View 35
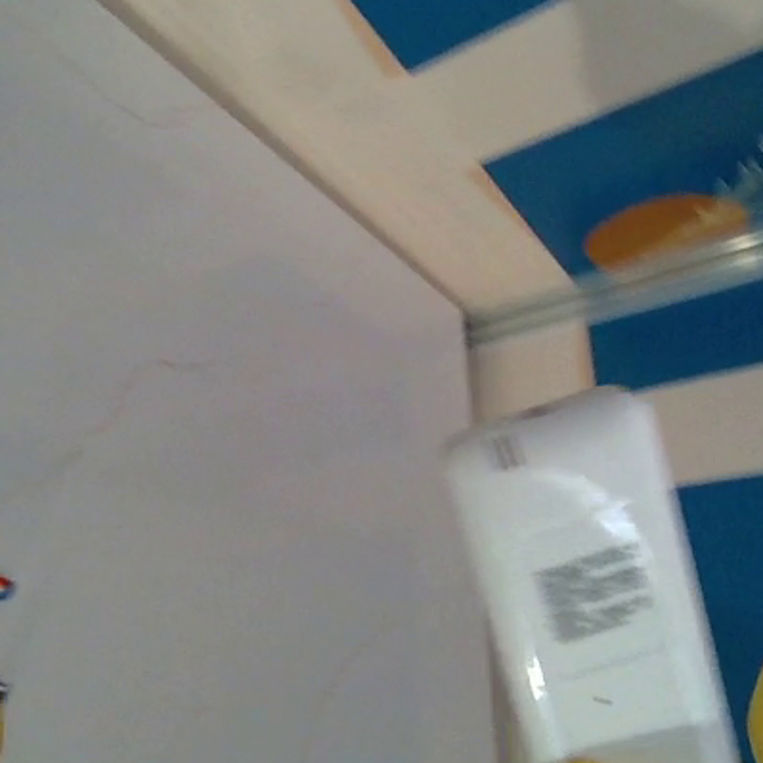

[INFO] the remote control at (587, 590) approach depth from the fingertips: 0.083 meters
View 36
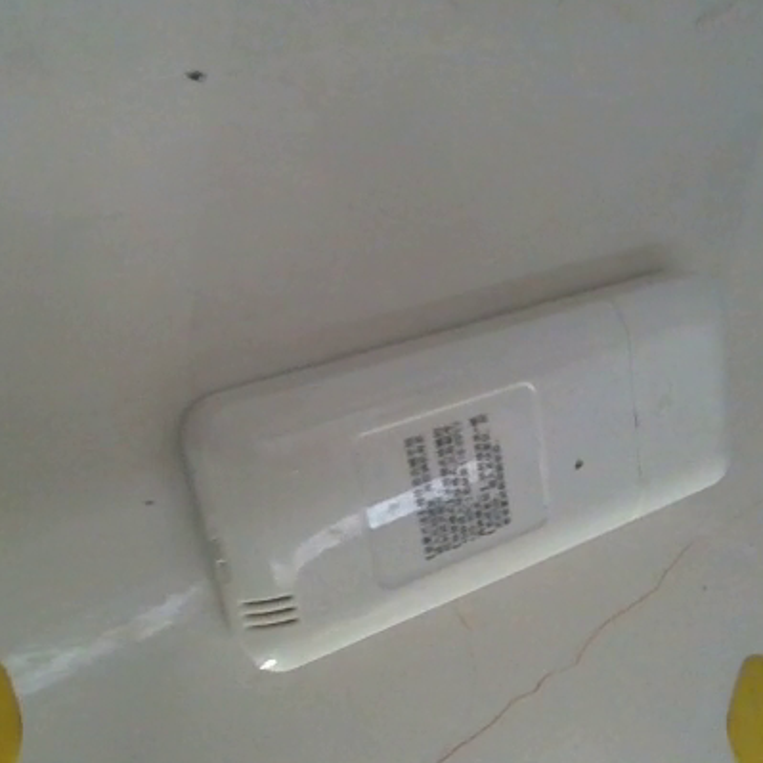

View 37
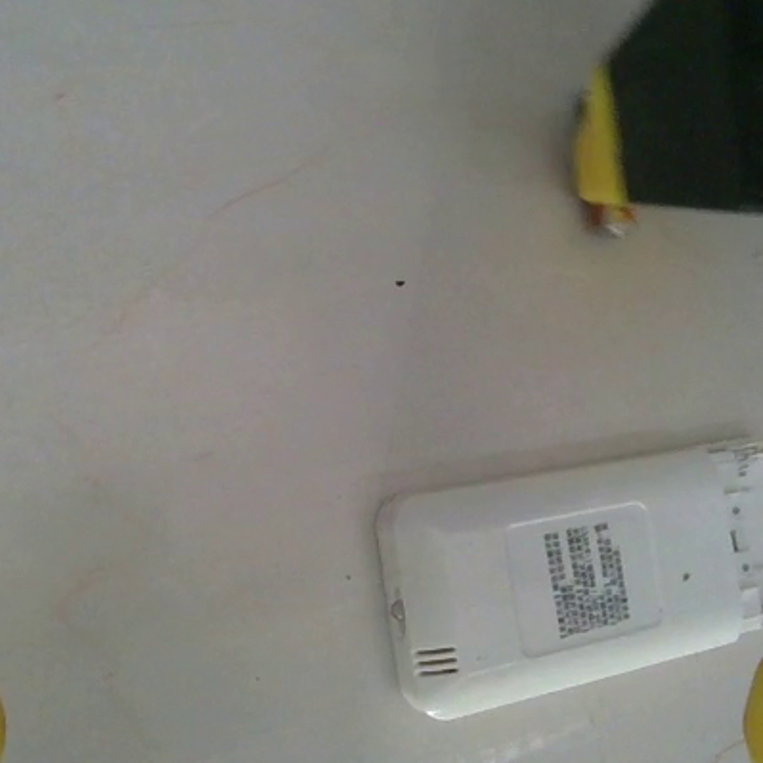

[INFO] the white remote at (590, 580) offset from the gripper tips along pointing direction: 0.081 meters
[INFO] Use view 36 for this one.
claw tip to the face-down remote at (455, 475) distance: 0.060 meters
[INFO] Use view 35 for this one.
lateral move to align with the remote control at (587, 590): 0.055 meters right
